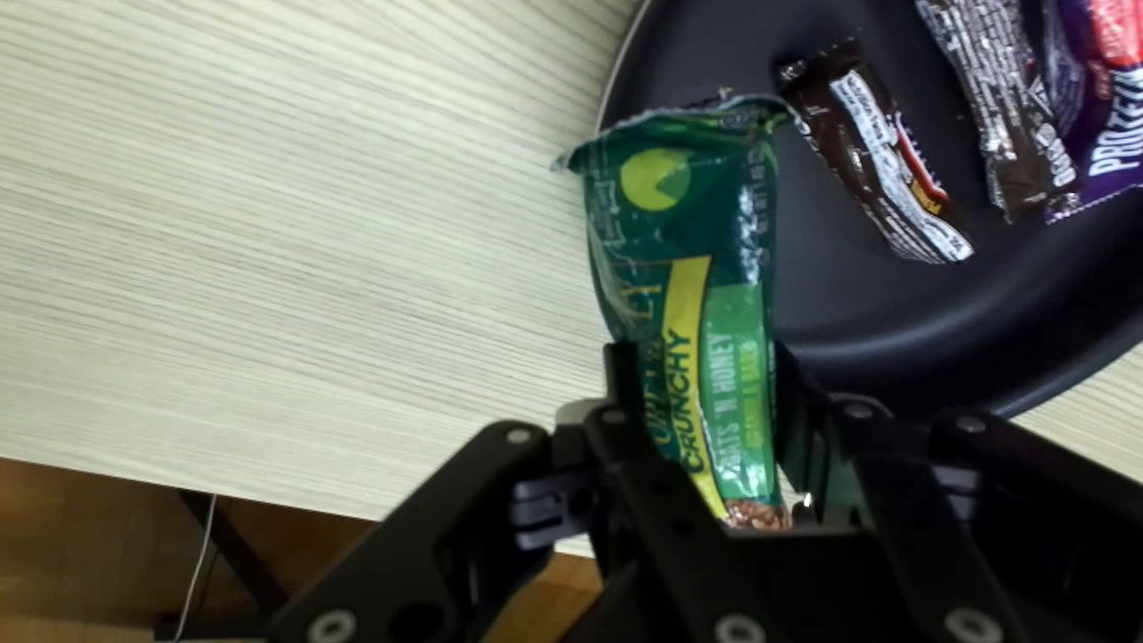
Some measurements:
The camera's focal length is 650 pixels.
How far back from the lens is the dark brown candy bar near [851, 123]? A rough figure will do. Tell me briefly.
The dark brown candy bar near [851, 123] lies at roughly 25 centimetres from the camera.
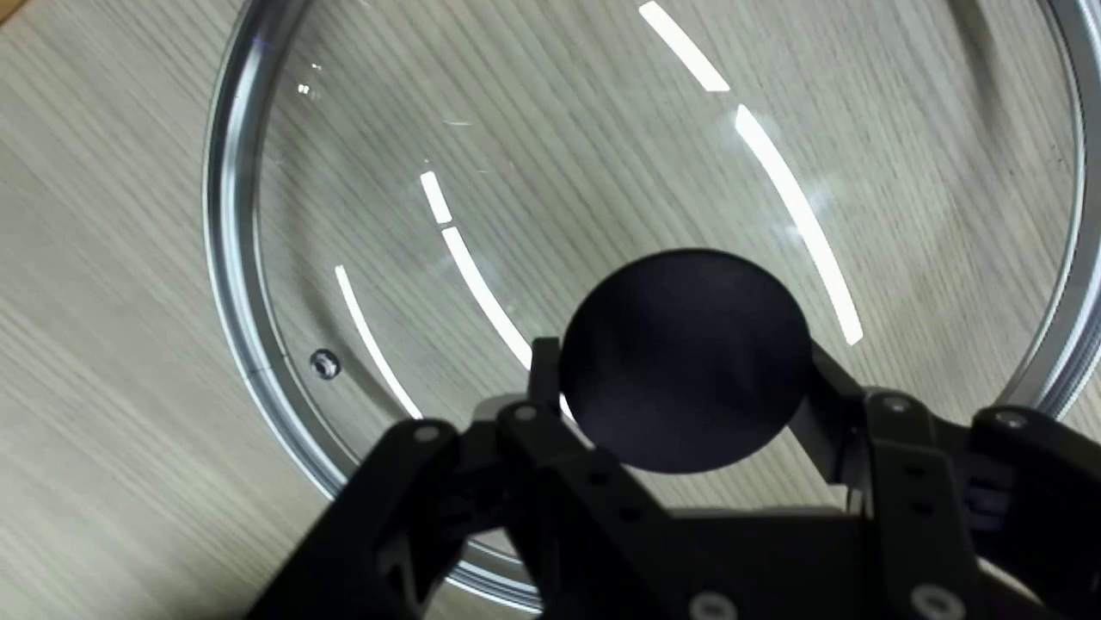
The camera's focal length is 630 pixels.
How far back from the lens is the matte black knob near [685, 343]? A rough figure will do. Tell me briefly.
The matte black knob near [685, 343] lies at roughly 14 centimetres from the camera.
